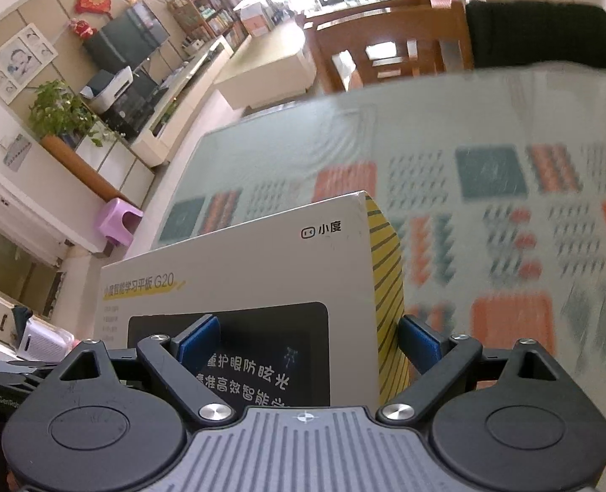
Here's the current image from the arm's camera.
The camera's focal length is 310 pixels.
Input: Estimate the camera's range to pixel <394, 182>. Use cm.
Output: 34 centimeters
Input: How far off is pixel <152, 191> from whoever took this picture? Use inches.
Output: 86 inches
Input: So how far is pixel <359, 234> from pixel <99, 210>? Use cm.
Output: 260 centimeters
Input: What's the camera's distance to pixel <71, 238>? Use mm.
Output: 1904 millimeters
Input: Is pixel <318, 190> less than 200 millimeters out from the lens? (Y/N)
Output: N
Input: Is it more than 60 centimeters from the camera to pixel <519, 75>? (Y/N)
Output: N
